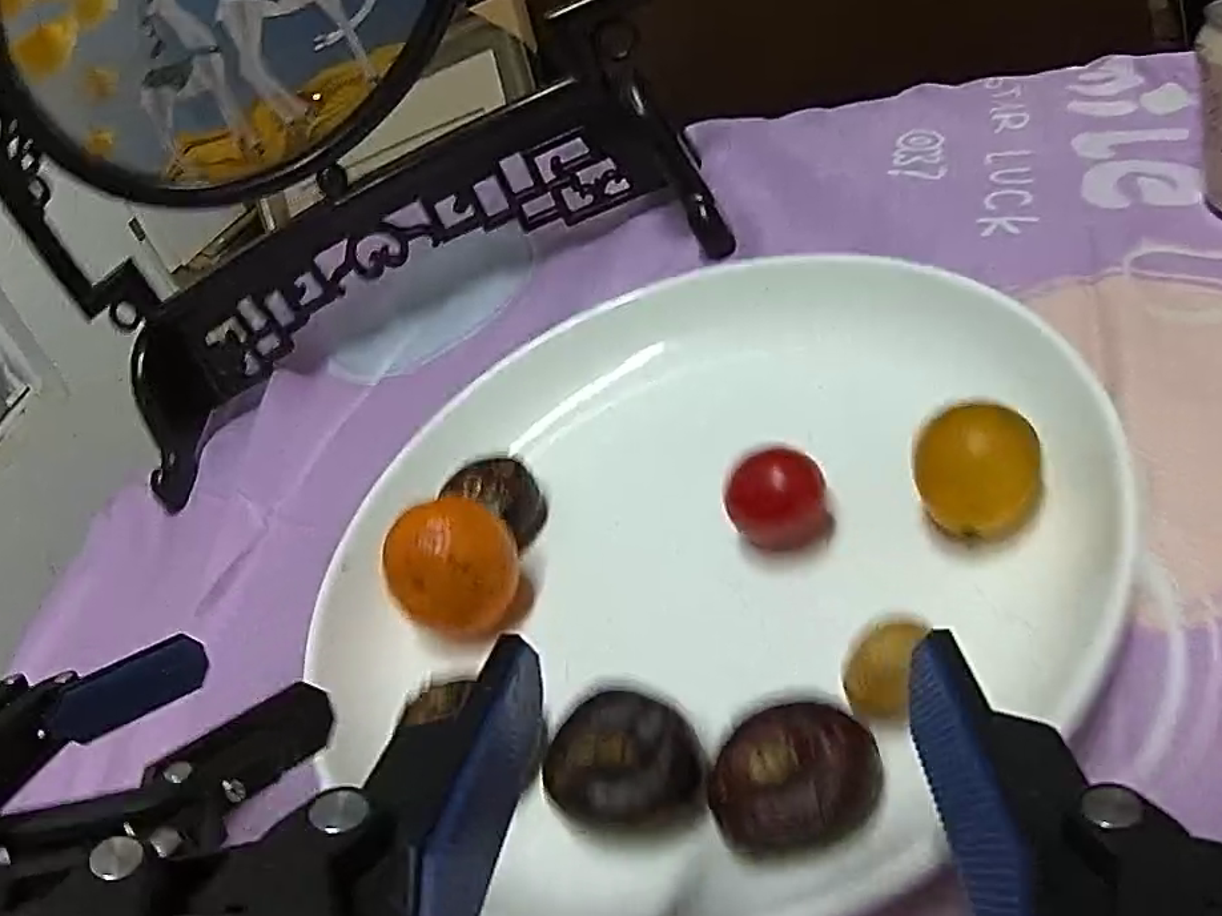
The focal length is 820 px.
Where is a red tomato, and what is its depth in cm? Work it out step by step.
Position in the image: (778, 491)
Endpoints: (765, 449), (787, 555)
Size in the image = sqrt((787 - 765)^2 + (555 - 449)^2) = 108 px
True size: about 3.2 cm
Depth = focal length * true size / size in the image = 820 * 3.2 / 108 = 24.3 cm
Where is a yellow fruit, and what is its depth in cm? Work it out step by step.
Position in the image: (976, 469)
Endpoints: (979, 401), (979, 543)
Size in the image = 543 - 401 = 142 px
True size: about 3.8 cm
Depth = focal length * true size / size in the image = 820 * 3.8 / 142 = 21.9 cm
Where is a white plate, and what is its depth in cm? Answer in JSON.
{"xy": [1062, 401], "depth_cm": 22.3}
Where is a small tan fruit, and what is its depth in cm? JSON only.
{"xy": [885, 669], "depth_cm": 18.1}
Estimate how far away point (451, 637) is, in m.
0.244
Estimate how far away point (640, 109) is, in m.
0.400
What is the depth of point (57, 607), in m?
0.390
